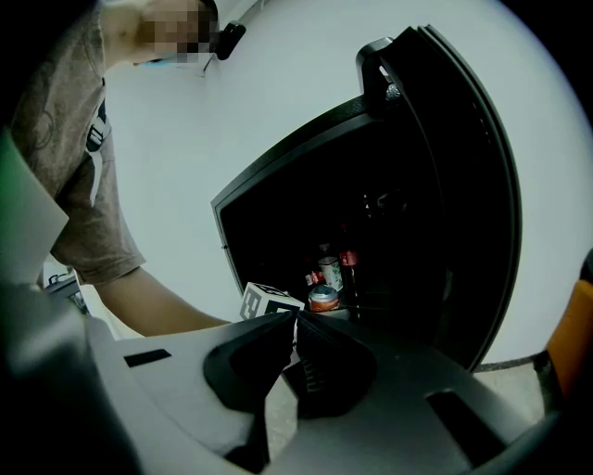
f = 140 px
How far does the spot at pixel (198, 140) lie from the point of view of this shot? Round it. -> Approximately 73 cm.
Compare the depth of the spot at pixel (224, 246) and the spot at pixel (272, 139); which is closer to the camera? -> The spot at pixel (224, 246).
Find the depth of the spot at pixel (263, 121). Round it. -> Approximately 58 cm.
From the camera, how far is the spot at pixel (271, 157)? Round it. -> Approximately 16 cm.
Guess how far the spot at pixel (181, 165) is from the lens. Round it. -> Approximately 67 cm.
Is it more than 60 cm from the camera to the spot at pixel (351, 259)? Return a boolean. -> False
